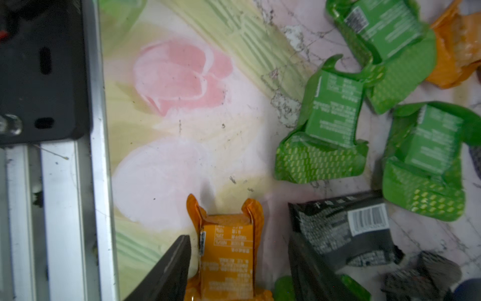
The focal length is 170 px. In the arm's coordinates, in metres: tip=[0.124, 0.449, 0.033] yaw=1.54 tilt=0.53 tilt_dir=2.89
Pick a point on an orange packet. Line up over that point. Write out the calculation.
Orange packet: pixel (226, 255)
Spot straight below the gripper: (238, 242)
Offset right in the image ≈ -0.007 m
Offset up in the image ≈ -0.007 m
Image right, in the arm's axes = (cos(yaw), sin(yaw)) = (cos(1.54), sin(1.54)) = (0.031, 1.000)
Image up, in the arm's axes = (-sin(yaw), cos(yaw)) = (-1.000, 0.031)
Move = offset right * image right + offset up * image up = -0.007 * (0.031, 1.000) + (-0.007) * (-1.000, 0.031) = (0.007, -0.007) m
New position = tip + move = (0.124, 0.449) + (0.007, -0.007) = (0.131, 0.442) m
Length of the move = sqrt(0.007^2 + (-0.007)^2) = 0.010 m
Lined up to begin with (within 0.02 m)? 0.010 < 0.02, so yes
